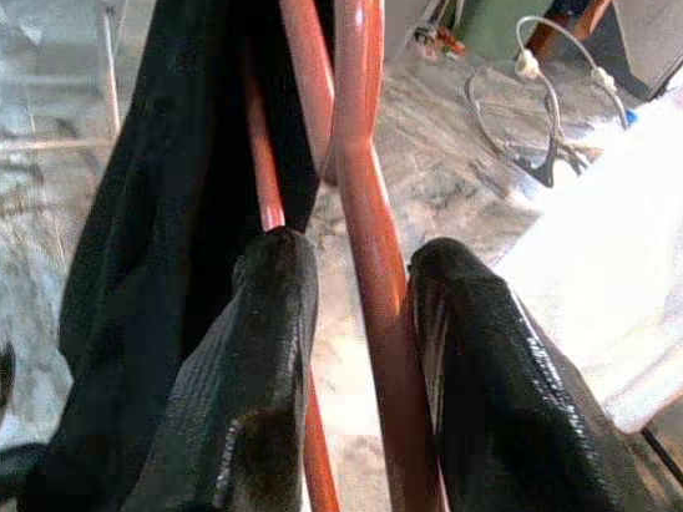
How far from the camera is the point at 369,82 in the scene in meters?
0.094

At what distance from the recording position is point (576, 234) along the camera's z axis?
0.699 m

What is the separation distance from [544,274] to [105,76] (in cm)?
91.2

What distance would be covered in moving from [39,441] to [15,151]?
26.64 inches

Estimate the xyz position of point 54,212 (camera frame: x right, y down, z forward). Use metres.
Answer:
(-0.594, -0.091, 1.024)

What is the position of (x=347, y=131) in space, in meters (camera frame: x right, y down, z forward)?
(0.001, -0.024, 0.095)

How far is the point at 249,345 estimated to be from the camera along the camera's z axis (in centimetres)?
6.5

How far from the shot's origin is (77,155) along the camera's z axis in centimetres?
115.1

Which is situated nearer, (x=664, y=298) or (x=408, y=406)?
(x=408, y=406)

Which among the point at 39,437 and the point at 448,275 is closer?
the point at 448,275

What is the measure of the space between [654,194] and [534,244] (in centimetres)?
15.9

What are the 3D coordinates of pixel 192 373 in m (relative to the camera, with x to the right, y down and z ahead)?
(-0.019, 0.015, 0.065)

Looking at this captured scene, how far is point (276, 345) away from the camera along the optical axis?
6.5 cm

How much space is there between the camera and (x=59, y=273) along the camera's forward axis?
3.087 ft

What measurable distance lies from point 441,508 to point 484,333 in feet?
0.092

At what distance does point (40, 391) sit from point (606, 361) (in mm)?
891

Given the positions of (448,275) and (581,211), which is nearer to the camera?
(448,275)

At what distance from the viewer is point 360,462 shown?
89.9 cm

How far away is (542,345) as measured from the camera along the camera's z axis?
6.5cm

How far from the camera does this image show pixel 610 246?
692 millimetres
